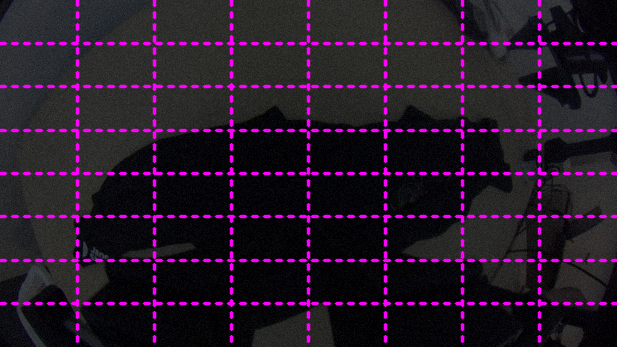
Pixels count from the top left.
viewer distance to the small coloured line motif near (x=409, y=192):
0.22 m
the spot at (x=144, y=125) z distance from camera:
0.21 m
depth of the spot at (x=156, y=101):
0.21 m
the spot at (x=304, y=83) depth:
0.24 m
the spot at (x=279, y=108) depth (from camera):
0.23 m
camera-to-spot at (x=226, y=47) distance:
0.23 m
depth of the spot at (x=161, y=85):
0.22 m
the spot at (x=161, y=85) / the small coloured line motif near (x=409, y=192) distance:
0.32 m
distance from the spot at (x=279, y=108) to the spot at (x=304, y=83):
0.05 m
